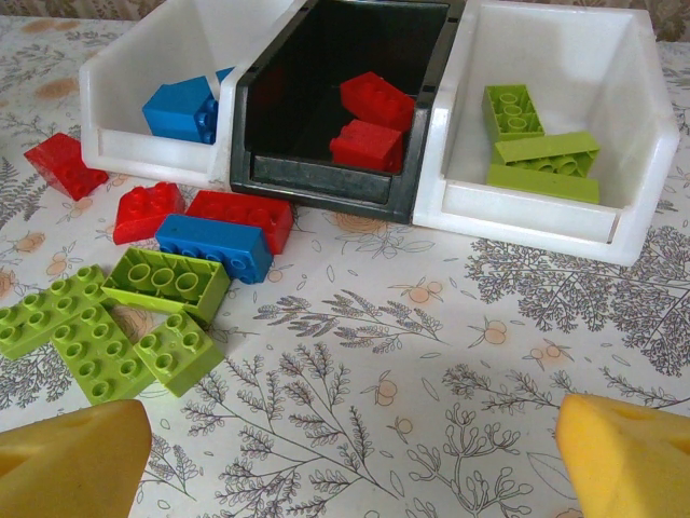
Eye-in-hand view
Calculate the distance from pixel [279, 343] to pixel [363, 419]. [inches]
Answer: About 2.5 inches apart.
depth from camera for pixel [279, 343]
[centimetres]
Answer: That's 23.6 centimetres.
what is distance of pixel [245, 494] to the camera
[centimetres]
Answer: Maybe 19.1 centimetres.
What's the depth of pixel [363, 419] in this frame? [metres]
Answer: Estimated at 0.208 metres.
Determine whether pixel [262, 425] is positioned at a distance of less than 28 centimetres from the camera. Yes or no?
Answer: yes
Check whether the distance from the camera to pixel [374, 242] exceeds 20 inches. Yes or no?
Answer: no
